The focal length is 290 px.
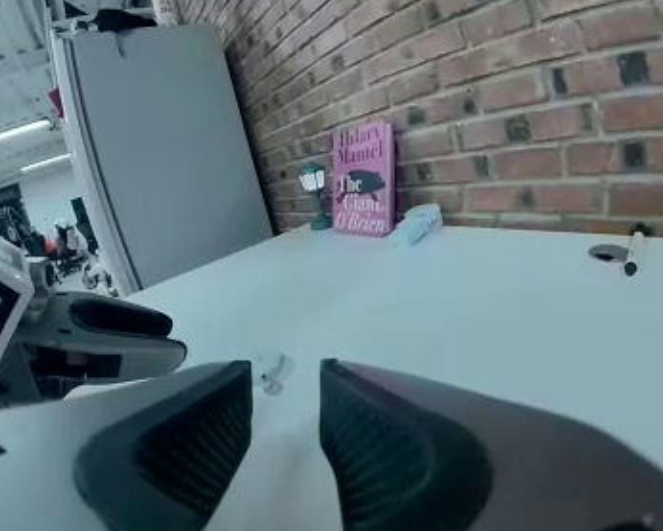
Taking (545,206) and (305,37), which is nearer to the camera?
(545,206)

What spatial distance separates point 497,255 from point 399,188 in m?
0.285

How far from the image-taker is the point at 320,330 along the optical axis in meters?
0.353

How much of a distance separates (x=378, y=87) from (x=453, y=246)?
0.363m

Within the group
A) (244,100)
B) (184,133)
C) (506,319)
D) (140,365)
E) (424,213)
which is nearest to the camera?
(140,365)

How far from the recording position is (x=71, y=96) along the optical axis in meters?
0.512

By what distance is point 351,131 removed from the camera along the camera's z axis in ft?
2.031

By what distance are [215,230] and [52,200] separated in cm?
435.0

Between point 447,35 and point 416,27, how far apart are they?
0.066 meters

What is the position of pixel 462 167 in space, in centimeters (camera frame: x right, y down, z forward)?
(24.9, -17.4, 51.2)

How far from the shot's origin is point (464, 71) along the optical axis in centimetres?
42.2

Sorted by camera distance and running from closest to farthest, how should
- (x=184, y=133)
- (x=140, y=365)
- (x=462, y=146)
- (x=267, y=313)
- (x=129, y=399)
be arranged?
1. (x=129, y=399)
2. (x=140, y=365)
3. (x=267, y=313)
4. (x=462, y=146)
5. (x=184, y=133)

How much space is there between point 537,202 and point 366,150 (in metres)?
0.343

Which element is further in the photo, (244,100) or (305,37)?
(244,100)

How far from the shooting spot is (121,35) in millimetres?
550

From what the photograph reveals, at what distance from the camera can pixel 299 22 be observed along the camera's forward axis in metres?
0.594

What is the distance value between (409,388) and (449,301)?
282 mm

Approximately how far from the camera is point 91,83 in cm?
53.5

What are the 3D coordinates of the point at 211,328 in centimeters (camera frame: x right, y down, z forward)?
(-17.3, 9.7, 40.4)

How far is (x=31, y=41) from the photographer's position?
4.444ft

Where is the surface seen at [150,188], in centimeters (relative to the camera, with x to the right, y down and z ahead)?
(-52.3, -21.4, 71.7)

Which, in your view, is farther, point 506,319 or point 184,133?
point 184,133

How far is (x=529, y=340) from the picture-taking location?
25.3 cm
